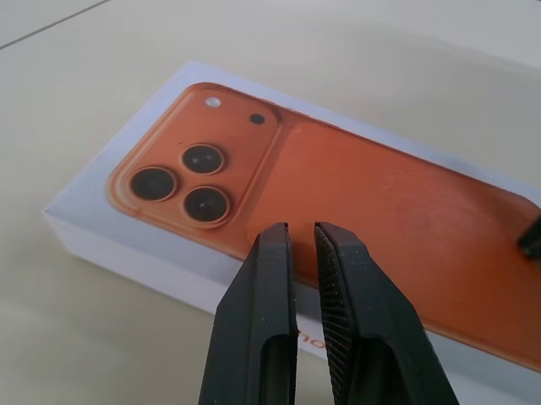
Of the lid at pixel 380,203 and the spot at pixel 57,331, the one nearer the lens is the spot at pixel 57,331.
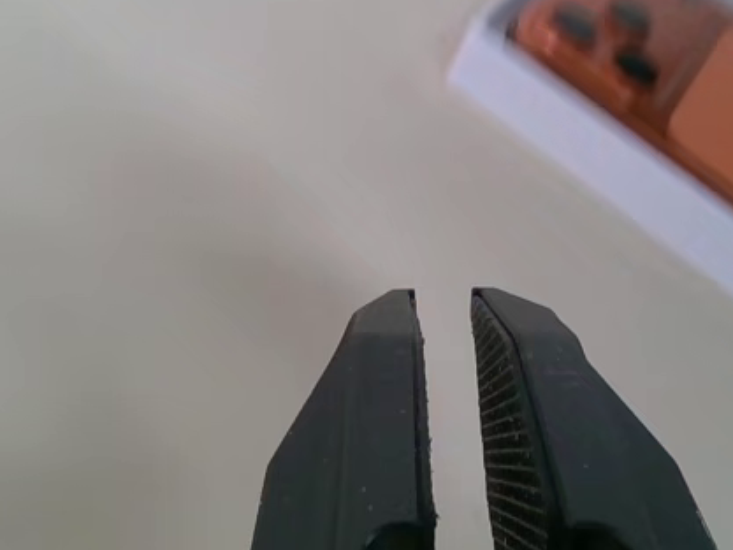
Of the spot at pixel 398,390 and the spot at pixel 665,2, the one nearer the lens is the spot at pixel 398,390.
